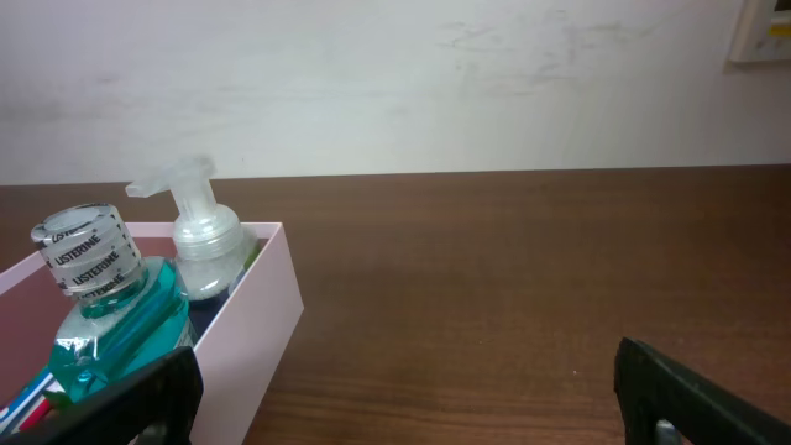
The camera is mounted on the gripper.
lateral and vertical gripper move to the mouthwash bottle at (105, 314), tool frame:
Left by 125 millimeters, down by 38 millimeters
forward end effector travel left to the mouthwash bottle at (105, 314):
68 millimeters
